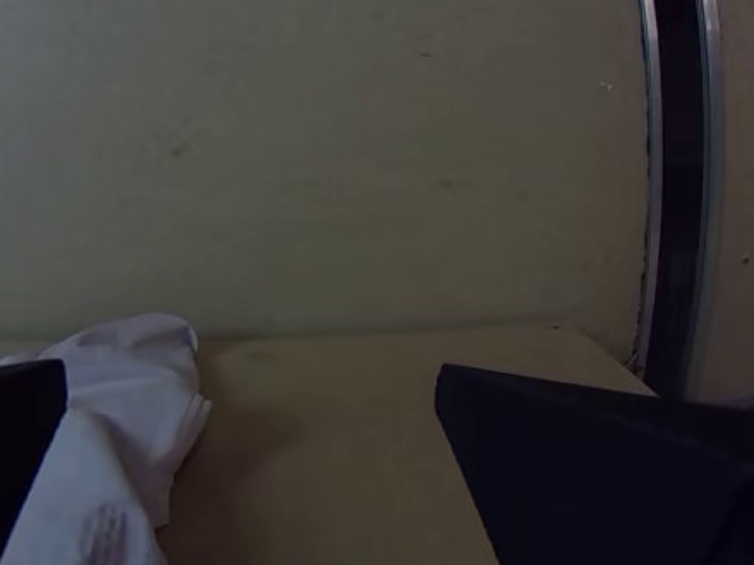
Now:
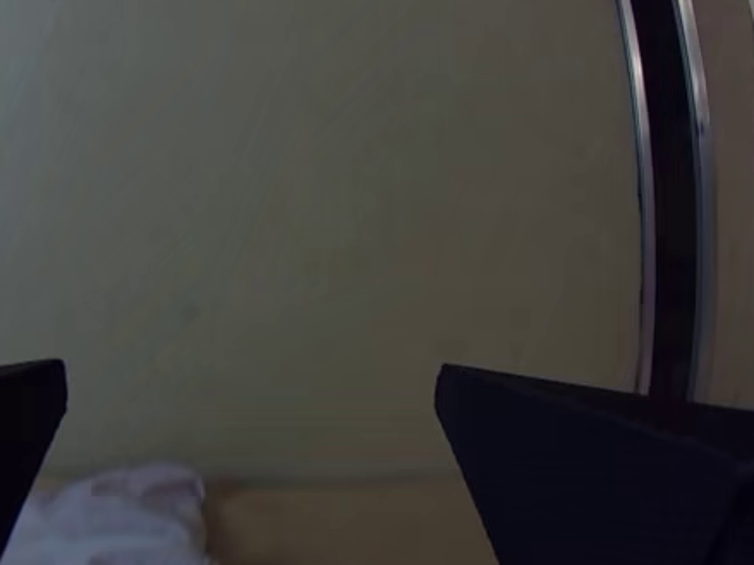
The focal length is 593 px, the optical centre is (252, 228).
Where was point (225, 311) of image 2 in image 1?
[214, 150]
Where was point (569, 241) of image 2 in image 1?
[571, 80]
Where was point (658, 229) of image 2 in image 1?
[663, 76]
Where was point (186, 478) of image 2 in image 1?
[178, 326]
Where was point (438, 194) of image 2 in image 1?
[433, 26]
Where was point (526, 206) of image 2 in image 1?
[525, 42]
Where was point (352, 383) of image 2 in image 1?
[350, 224]
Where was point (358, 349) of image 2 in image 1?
[354, 186]
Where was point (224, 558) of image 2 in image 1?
[217, 407]
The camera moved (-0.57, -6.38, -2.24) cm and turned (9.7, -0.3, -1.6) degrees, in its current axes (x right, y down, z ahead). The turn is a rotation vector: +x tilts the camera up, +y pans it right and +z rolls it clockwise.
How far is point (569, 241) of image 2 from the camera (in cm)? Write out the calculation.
Match in image 1: (571, 80)
Lens distortion: too large to triangulate
Depth by eye ~ 55.3 cm
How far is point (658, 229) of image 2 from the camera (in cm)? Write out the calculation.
Match in image 1: (663, 76)
Lens distortion: too large to triangulate
Depth by eye ~ 53.6 cm
